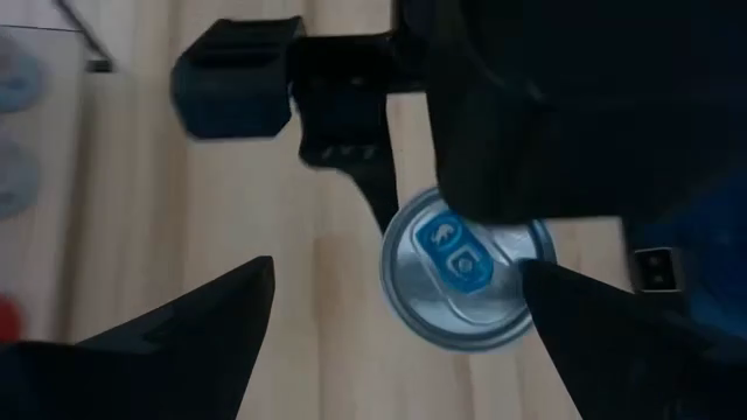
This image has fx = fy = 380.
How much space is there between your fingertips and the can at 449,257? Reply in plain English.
1.4 centimeters from the fingertips.

